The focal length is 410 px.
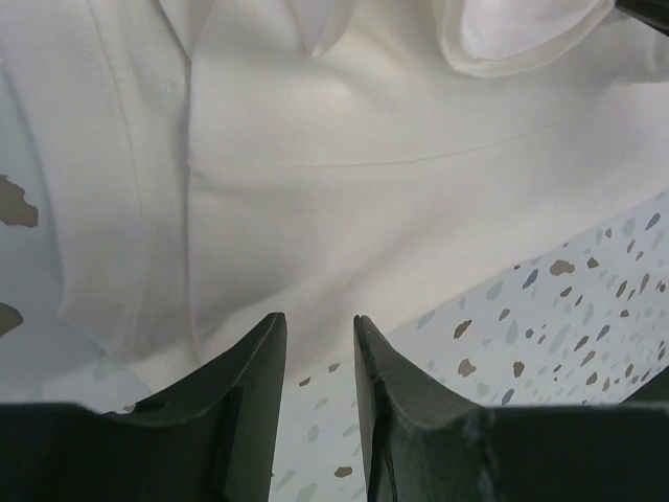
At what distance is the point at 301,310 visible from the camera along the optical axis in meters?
0.184

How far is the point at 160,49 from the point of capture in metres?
0.122

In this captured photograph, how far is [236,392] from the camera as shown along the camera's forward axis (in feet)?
0.260

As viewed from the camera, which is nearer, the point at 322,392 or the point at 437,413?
the point at 437,413

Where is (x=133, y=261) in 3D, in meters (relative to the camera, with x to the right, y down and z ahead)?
(-0.072, 0.003, 0.141)

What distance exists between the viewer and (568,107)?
0.717 ft

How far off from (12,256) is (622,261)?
38.7 cm

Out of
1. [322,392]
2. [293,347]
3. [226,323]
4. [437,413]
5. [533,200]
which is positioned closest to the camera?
[437,413]

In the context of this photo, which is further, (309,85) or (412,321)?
(412,321)

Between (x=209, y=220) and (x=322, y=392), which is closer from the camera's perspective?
(x=209, y=220)

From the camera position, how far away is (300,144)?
15.6 cm

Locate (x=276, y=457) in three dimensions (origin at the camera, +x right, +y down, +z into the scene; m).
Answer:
(-0.034, 0.106, 0.212)

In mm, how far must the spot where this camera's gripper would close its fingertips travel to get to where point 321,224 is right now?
44

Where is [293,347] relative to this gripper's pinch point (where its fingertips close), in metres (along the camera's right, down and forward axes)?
(-0.014, 0.019, 0.041)

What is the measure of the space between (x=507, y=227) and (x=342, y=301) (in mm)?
110

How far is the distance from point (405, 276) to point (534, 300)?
12.7cm

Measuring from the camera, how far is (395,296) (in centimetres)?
20.9

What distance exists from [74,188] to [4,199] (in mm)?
18

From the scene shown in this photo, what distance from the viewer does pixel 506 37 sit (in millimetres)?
165

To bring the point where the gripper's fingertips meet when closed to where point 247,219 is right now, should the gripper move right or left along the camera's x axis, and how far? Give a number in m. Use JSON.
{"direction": "left", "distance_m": 0.028}

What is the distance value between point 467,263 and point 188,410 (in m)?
0.189

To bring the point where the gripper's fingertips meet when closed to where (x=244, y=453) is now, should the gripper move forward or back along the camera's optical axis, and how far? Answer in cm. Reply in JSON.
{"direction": "back", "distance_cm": 6.8}

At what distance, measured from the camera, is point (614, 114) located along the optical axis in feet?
0.787

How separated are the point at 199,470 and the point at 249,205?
0.111 meters

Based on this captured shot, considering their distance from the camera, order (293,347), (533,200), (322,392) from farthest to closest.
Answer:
(533,200) > (322,392) > (293,347)

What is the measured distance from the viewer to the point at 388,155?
177mm

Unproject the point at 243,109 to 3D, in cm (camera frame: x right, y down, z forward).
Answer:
(-3.4, -5.0, 14.0)
